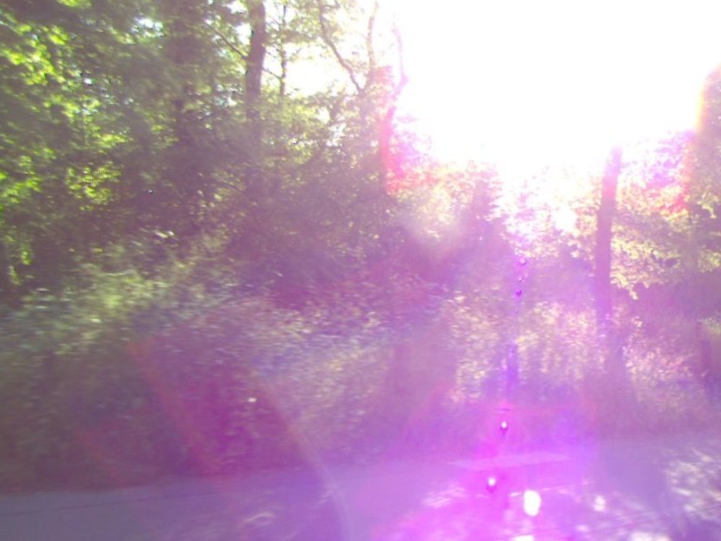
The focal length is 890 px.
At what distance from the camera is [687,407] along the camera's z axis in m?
9.85

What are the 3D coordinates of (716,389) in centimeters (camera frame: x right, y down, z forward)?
(461, 147, 1089)

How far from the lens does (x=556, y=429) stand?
890 centimetres

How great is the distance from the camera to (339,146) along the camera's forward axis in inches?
871

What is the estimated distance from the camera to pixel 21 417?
285 inches

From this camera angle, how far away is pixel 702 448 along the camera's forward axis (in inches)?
337

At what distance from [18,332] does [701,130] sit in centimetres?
1069

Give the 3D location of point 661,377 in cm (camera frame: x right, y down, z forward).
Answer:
(356, 121, 1008)

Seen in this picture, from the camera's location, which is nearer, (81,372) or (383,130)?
(81,372)

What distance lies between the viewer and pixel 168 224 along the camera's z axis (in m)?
17.9

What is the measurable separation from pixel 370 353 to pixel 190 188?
27.8 ft

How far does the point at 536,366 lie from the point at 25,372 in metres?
4.98

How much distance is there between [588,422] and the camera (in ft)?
29.9

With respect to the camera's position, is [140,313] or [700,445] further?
[700,445]

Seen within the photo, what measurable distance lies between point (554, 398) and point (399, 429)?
1.89 meters

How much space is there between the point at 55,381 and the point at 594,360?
5.45 meters

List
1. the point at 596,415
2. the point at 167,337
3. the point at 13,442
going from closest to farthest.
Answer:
the point at 13,442 → the point at 167,337 → the point at 596,415

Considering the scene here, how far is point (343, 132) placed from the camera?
2242 centimetres

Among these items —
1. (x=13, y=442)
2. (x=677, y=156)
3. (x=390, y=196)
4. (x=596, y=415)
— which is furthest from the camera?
(x=390, y=196)

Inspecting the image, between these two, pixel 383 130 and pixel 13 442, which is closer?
pixel 13 442

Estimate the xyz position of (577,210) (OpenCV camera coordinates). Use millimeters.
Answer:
(3167, -845, 12665)

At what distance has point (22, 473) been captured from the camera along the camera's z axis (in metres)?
6.86

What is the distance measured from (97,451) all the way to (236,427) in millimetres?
1162
